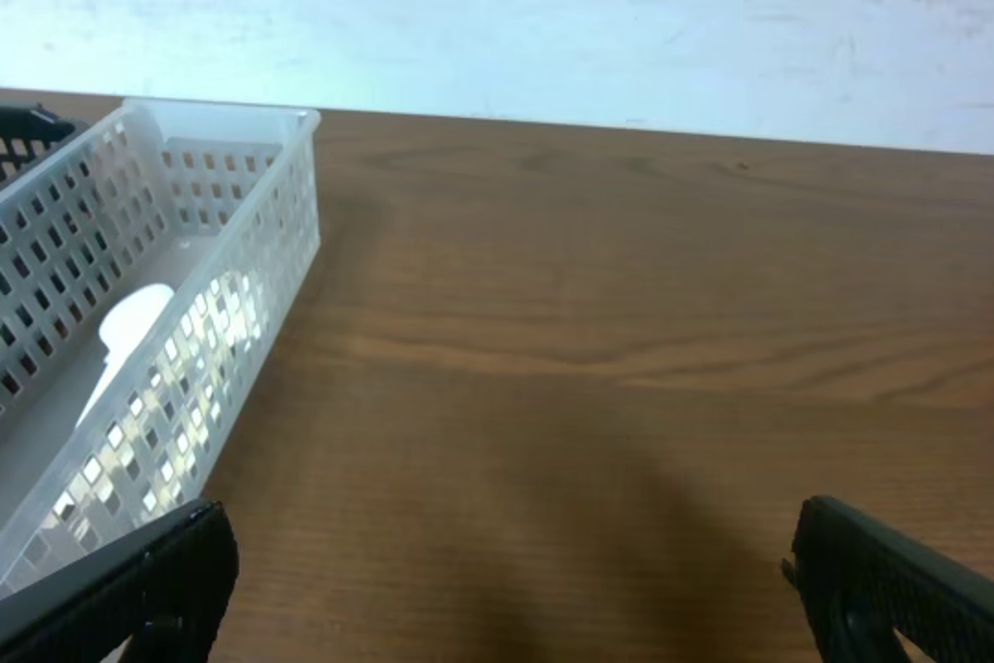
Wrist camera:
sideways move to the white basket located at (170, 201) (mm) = left: 223
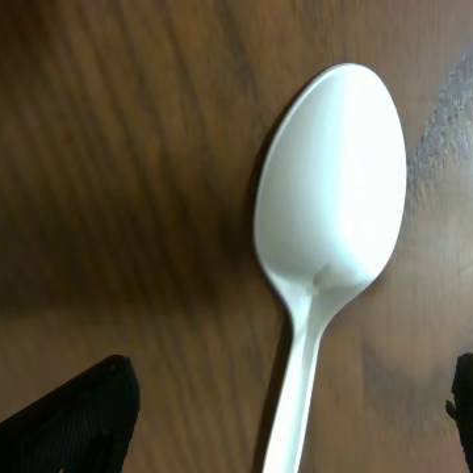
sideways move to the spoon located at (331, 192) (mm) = right: 11
